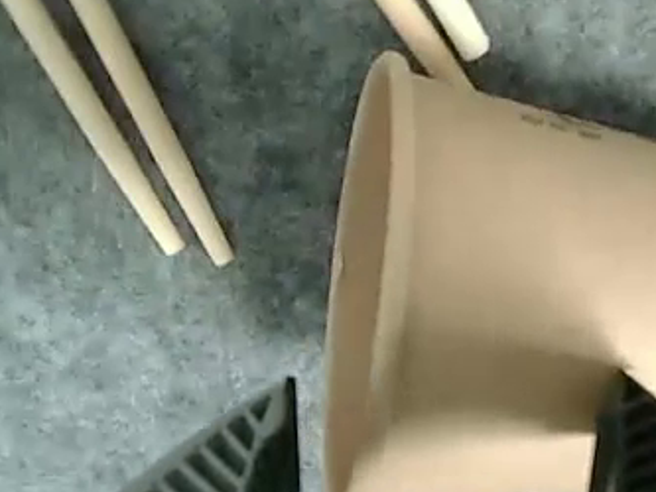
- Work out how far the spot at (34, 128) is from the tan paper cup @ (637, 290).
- 122 mm
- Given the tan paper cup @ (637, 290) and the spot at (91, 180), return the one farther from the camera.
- The spot at (91, 180)
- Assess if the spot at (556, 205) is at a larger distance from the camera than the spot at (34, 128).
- No
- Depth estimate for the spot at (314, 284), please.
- 191 mm
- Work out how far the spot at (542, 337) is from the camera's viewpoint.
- 126 mm
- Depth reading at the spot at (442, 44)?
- 168 mm
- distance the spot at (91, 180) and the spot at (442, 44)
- 76 mm
